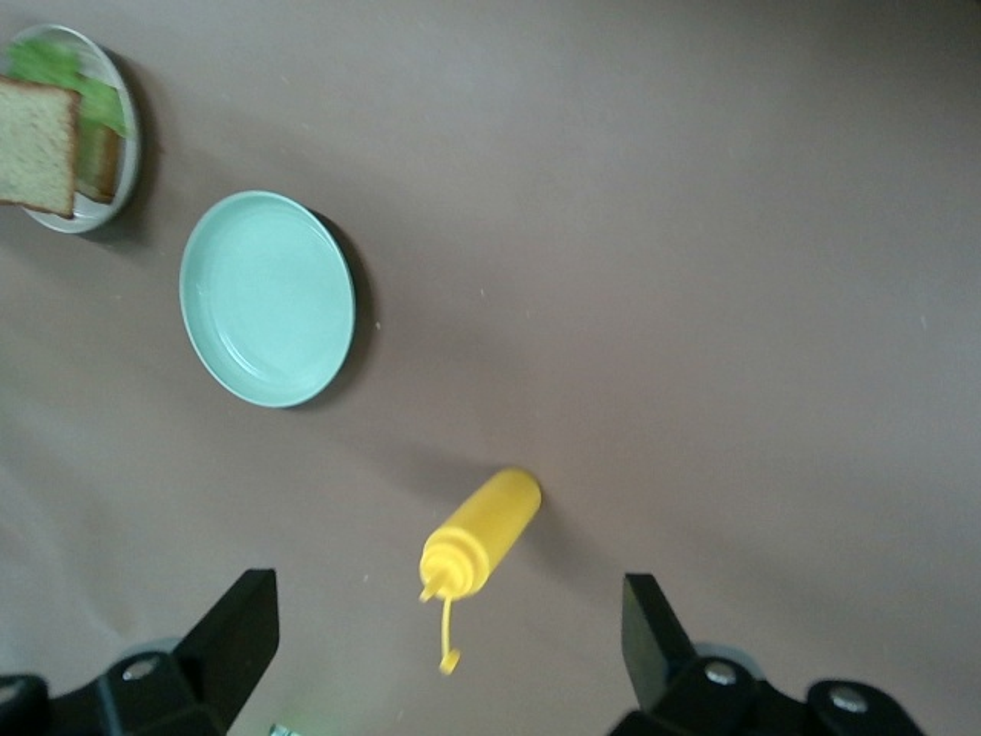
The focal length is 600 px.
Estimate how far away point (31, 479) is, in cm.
75.5
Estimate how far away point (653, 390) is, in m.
0.462
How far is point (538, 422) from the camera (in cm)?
50.1
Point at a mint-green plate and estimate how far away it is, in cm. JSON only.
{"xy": [267, 292], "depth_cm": 56.8}
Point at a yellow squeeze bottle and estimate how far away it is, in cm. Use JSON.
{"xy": [471, 543], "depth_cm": 38.6}
